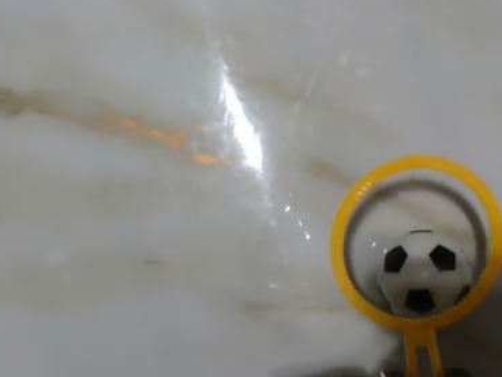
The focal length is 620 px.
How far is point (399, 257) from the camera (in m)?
0.23
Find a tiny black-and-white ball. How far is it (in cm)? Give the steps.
Location: (424, 275)
Edge pixels: (387, 302), (459, 248)
Span in pixels = √((459 − 387)² + (302 − 248)²) = 90 px
Actual span ≈ 3.3 cm
Depth = focal length × actual span / span in pixels = 620 × 3.3 / 90 = 22.7 cm
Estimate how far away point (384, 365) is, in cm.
25.6
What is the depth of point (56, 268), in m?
0.25
